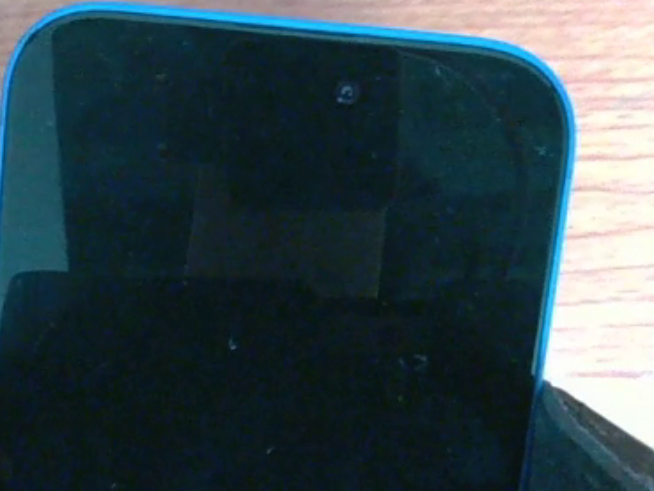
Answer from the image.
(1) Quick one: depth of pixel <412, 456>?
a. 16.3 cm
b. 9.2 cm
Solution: b. 9.2 cm
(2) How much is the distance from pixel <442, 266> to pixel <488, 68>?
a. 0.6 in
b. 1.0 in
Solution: b. 1.0 in
